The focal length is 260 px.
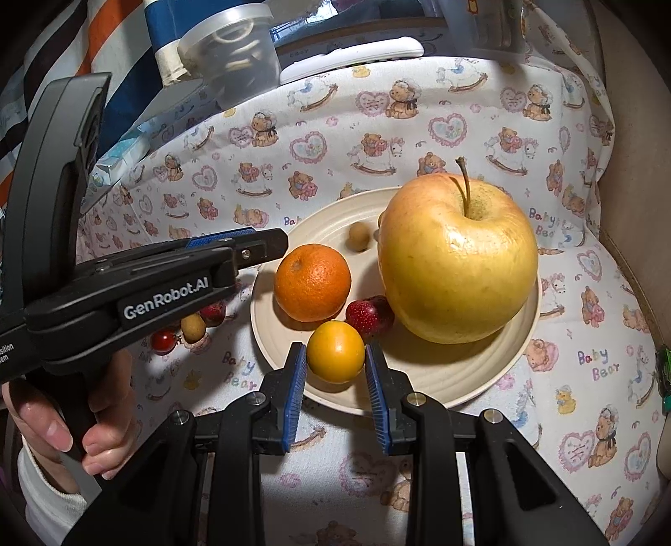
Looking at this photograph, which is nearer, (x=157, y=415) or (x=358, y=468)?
(x=358, y=468)

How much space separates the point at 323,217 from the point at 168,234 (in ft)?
0.876

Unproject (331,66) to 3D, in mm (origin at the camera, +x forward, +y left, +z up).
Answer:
(173, 4, 197)

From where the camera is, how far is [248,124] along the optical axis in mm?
207

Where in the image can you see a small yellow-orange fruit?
(336, 351)

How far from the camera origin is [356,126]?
20.0cm

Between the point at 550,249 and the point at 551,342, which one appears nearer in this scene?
the point at 551,342

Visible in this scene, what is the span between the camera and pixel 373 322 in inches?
5.44

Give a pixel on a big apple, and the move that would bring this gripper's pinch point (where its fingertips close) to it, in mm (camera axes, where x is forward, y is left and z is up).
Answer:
[457, 256], offset (-37, -46, 47)

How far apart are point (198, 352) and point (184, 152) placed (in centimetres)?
22.1

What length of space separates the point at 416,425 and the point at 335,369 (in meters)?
0.052

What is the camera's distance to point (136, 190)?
277 millimetres

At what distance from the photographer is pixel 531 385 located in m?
0.105

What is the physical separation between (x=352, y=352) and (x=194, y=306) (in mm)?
71

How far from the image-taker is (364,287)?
18.4 centimetres

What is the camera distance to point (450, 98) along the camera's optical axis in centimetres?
16.3

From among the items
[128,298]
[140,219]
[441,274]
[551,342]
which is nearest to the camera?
[128,298]

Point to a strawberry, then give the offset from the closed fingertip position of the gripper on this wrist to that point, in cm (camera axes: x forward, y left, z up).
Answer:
(369, 317), offset (0.9, -1.7, 1.8)

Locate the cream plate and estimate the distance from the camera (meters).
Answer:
(461, 374), 0.120 meters

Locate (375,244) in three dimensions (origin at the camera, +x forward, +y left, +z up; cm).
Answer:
(21.1, -3.3, 3.3)

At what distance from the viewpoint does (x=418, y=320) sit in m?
0.113
